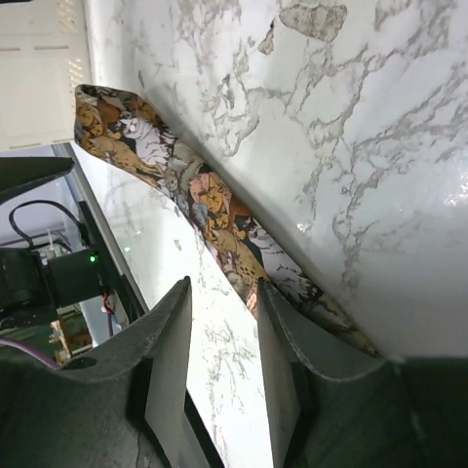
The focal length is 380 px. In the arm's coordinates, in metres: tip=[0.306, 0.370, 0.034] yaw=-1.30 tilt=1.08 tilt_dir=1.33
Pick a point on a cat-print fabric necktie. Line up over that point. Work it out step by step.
Cat-print fabric necktie: pixel (119, 129)
Going straight down, the gripper lands at: (259, 276)
Error right in the image ≈ -0.101 m
Error up in the image ≈ 0.049 m
Image right, in the arm's axes = (cos(yaw), sin(yaw)) = (cos(-1.30), sin(-1.30)) = (0.267, -0.964)
Image up, in the arm's axes = (-sin(yaw), cos(yaw)) = (0.964, 0.267)
Move = error right · image right + error up · image up = -0.101 · (0.267, -0.964) + 0.049 · (0.964, 0.267) = (0.020, 0.110) m
Target = tip + move = (0.306, 0.370) + (0.020, 0.110) = (0.326, 0.480) m
Distance to move = √(0.020² + 0.110²) = 0.112 m
Lined up before the move (within 0.02 m)? 0.112 ≥ 0.02, so no
